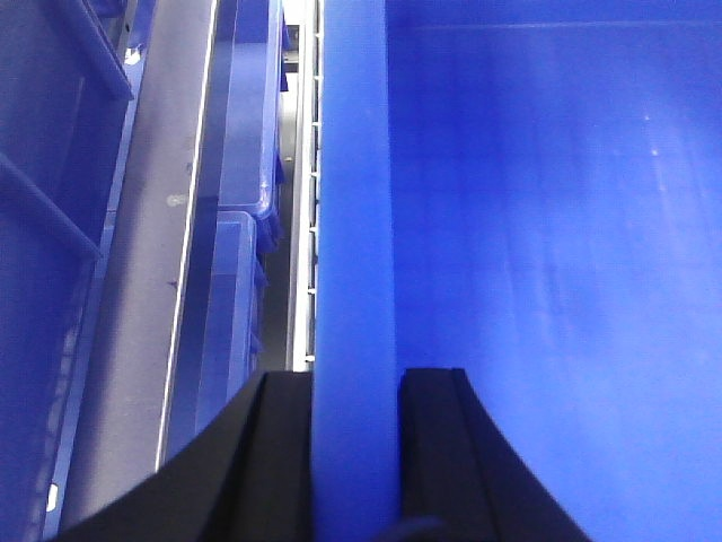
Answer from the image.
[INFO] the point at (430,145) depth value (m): 0.296
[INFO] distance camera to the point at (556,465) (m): 0.247
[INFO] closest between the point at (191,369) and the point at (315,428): point at (315,428)
